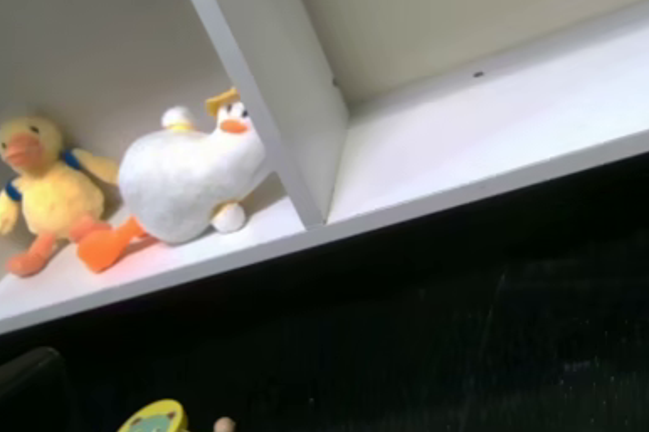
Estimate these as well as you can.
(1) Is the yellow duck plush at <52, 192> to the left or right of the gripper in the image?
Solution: left
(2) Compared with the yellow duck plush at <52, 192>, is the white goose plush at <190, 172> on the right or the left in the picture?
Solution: right
